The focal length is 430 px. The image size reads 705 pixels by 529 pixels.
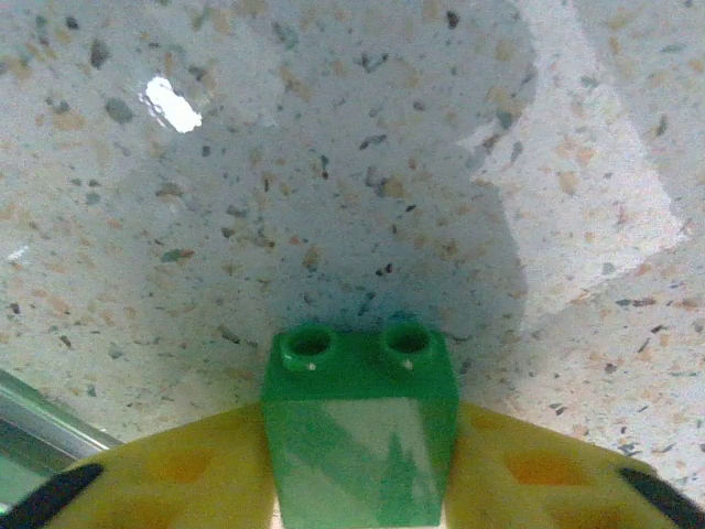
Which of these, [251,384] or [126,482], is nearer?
[126,482]

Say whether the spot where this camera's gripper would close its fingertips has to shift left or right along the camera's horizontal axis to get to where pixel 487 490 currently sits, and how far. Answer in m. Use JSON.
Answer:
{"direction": "right", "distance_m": 0.018}

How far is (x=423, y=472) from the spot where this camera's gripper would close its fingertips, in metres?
0.02

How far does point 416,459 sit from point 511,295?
0.03 metres

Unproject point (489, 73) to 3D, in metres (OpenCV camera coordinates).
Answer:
(0.018, -0.025, 0.057)

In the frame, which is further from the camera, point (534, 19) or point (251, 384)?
point (251, 384)

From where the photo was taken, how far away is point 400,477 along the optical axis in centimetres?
7.7

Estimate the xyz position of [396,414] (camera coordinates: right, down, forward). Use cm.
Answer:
(0.7, 2.4, 6.9)

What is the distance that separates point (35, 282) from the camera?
0.07 meters

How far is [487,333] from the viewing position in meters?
0.08

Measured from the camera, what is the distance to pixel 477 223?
68 mm

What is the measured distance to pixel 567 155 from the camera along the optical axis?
0.205 ft

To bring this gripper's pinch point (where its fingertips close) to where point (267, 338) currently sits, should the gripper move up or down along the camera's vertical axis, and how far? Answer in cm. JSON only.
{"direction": "up", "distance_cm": 2.0}

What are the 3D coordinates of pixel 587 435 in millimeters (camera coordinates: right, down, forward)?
(52, 38, 94)

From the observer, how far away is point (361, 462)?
0.244 ft

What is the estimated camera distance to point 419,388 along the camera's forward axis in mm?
69

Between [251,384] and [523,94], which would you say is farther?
[251,384]

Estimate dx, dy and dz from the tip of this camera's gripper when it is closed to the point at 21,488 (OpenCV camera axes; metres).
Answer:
(-0.080, 0.019, 0.008)

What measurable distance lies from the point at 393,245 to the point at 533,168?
0.94 inches

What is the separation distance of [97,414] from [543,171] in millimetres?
97

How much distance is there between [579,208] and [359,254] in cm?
3.5

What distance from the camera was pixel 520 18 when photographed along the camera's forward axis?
0.05 meters

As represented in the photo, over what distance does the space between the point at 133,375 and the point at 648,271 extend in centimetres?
9.7

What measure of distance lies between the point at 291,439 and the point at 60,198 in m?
0.05

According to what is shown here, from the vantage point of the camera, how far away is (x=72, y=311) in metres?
0.08
